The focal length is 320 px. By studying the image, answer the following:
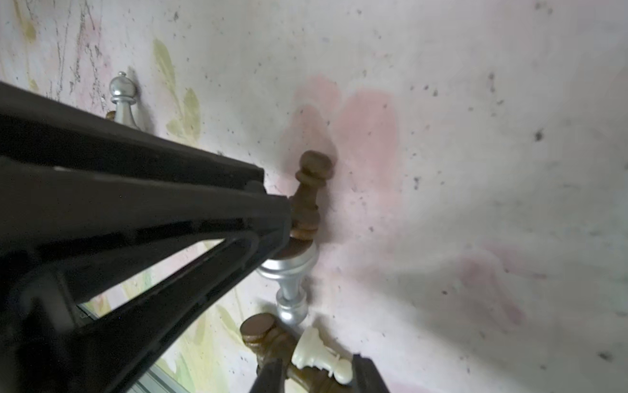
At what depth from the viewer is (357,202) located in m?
0.11

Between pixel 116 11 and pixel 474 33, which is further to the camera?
pixel 116 11

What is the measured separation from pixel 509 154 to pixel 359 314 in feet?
0.24

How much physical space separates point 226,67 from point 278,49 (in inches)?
1.20

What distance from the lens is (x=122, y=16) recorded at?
17.5cm

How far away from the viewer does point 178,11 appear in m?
0.14

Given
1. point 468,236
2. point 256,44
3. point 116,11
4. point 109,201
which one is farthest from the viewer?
point 116,11

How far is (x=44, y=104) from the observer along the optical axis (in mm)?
82

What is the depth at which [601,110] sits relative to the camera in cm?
6.8

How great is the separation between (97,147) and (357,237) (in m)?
0.08

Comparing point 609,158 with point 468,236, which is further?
point 468,236

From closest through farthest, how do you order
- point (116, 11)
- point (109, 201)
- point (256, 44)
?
point (109, 201) → point (256, 44) → point (116, 11)

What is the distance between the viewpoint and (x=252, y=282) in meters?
0.16

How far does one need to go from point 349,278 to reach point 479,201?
5.4 centimetres

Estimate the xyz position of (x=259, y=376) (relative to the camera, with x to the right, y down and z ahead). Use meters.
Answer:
(-0.014, 0.044, 0.084)

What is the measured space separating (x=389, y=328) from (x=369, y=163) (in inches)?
2.20

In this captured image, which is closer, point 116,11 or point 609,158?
point 609,158

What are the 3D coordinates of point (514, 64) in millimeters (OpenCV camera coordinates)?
(47, -29, 75)

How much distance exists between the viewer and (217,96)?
0.468ft

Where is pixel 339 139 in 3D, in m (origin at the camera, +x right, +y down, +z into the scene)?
(0.009, -0.018, 0.109)

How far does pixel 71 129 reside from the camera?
81mm

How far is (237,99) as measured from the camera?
135 mm
